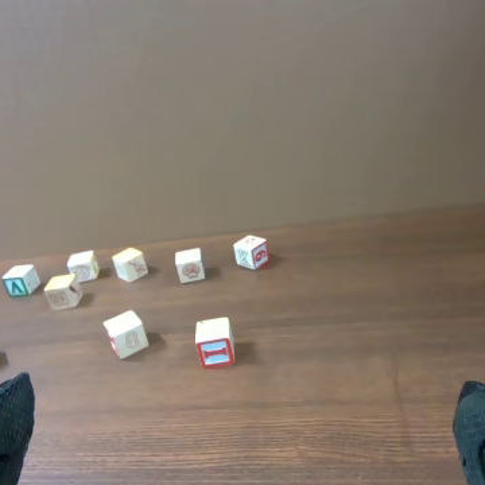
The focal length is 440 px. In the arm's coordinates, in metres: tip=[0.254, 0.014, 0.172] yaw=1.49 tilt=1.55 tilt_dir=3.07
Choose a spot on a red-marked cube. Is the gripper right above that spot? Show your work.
Red-marked cube: pixel (216, 342)
Spot straight below the gripper: below the image
Gap right in the image ≈ -0.052 m
Gap up in the image ≈ 0.231 m
Image right, in the arm's axes = (cos(yaw), sin(yaw)) = (cos(1.49), sin(1.49)) = (0.081, 0.997)
Image up, in the arm's axes = (-sin(yaw), cos(yaw)) = (-0.997, 0.081)
Move = gap right × image right + gap up × image up = -0.052 × (0.081, 0.997) + 0.231 × (-0.997, 0.081) = (-0.235, -0.033) m
Target = tip + move = (0.254, 0.014) + (-0.235, -0.033) = (0.019, -0.019) m
Distance to move = √((-0.235)² + (-0.033)²) = 0.237 m
Lined up (within 0.02 m)? 0.237 ≥ 0.02, so no
